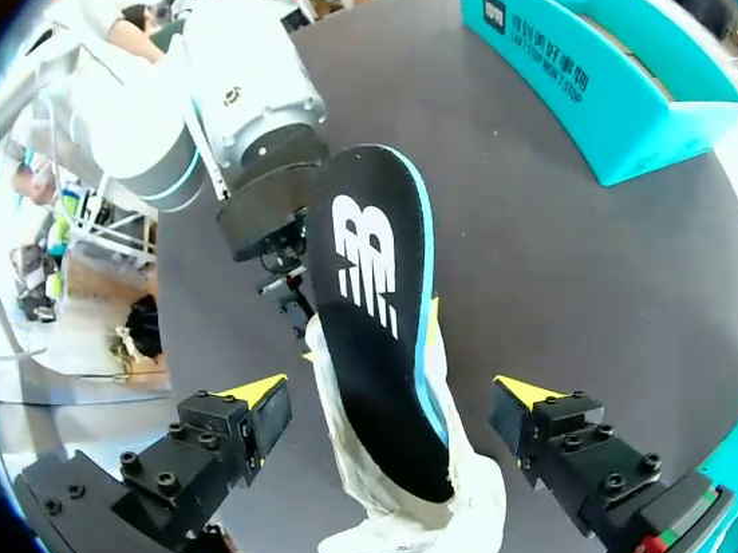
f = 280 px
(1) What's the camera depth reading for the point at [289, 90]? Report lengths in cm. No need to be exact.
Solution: approximately 16 cm
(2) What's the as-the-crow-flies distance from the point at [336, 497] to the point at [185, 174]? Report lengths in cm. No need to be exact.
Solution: approximately 38 cm
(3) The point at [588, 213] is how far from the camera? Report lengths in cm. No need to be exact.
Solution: approximately 22 cm
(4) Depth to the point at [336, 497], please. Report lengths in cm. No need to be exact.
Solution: approximately 24 cm
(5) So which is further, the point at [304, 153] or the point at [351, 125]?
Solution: the point at [351, 125]
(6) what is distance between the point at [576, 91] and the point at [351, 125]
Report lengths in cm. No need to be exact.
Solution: approximately 27 cm
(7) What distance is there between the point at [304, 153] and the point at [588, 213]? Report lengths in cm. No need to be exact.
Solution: approximately 27 cm
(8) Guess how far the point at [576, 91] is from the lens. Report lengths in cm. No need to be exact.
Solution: approximately 18 cm
